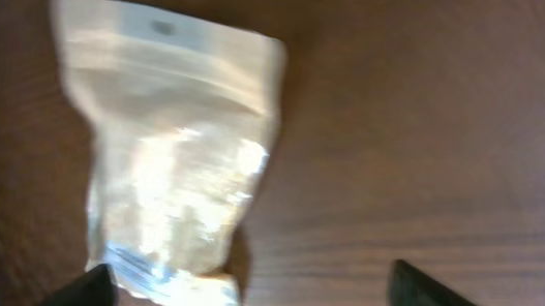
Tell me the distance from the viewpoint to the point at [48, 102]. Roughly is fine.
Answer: around 10 inches
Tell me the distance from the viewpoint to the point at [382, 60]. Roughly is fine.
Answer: around 7 inches
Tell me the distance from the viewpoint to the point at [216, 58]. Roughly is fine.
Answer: around 8 inches
